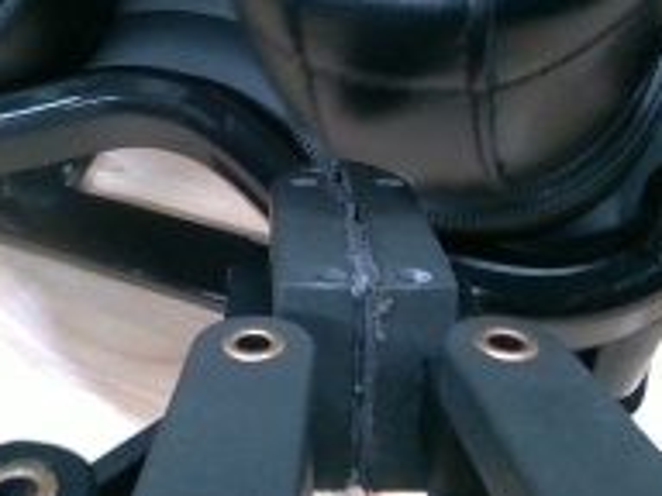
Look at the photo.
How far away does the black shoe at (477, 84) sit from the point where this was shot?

9.0 centimetres

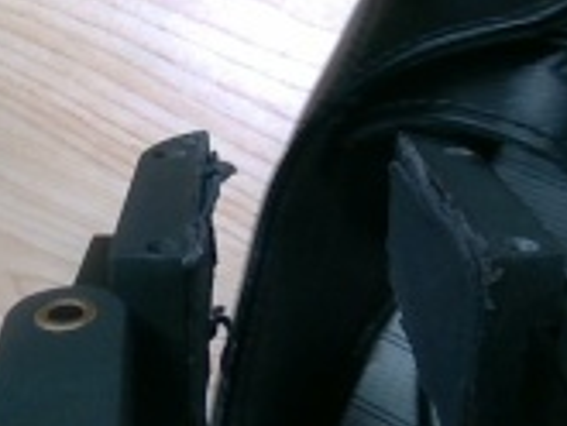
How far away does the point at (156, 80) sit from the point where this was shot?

23.6 centimetres

